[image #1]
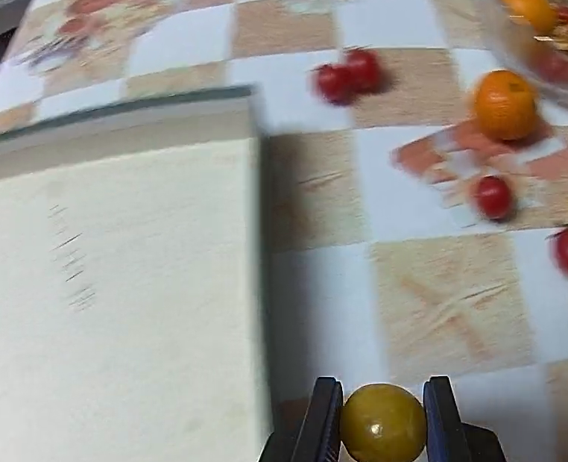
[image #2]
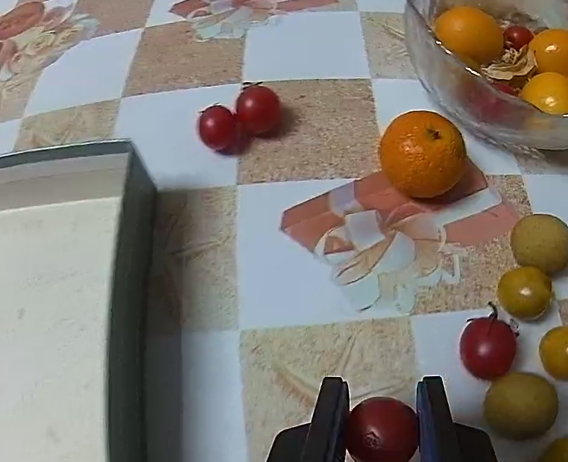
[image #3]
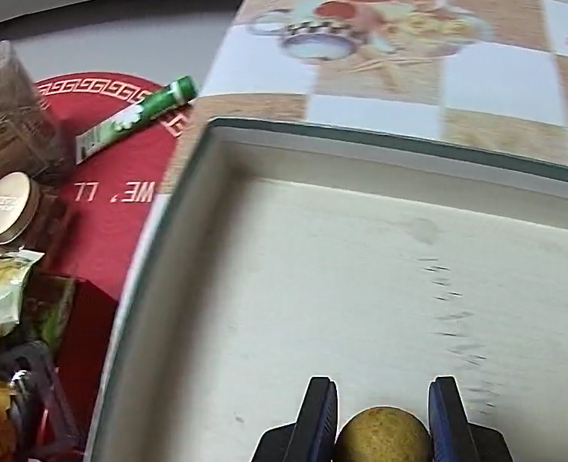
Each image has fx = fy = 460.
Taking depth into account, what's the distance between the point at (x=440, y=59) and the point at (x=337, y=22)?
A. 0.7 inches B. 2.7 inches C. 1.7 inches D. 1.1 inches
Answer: B.
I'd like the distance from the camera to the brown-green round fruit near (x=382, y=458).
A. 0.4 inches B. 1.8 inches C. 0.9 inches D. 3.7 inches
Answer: D.
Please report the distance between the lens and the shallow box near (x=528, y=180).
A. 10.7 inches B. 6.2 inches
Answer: B.
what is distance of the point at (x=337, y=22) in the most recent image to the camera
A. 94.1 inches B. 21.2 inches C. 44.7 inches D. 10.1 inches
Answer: D.
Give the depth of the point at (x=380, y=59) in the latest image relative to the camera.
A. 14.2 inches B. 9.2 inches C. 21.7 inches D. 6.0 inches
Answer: B.
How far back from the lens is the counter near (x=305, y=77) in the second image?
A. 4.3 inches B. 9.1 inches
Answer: B.
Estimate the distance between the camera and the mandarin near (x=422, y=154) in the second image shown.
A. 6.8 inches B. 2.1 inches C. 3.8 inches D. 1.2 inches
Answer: A.
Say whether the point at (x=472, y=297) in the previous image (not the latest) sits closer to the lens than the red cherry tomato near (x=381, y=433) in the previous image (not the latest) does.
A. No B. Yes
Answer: A.
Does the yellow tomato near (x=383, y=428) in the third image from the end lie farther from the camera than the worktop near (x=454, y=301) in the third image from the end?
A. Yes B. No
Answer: B.
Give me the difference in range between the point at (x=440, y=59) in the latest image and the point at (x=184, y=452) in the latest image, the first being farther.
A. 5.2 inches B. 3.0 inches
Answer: B.
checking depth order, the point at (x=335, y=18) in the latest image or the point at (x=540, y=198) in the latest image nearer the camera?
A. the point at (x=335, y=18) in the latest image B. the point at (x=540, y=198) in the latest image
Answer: B.
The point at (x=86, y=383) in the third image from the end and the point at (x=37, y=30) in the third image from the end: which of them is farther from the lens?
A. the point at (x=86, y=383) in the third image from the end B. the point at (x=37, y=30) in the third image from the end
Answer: B.
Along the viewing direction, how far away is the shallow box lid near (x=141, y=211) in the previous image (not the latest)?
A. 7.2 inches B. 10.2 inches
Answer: A.
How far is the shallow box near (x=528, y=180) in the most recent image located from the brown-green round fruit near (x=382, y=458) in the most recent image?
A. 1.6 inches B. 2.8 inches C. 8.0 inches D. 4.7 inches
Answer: D.
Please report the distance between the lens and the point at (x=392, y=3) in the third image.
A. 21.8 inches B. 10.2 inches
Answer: B.
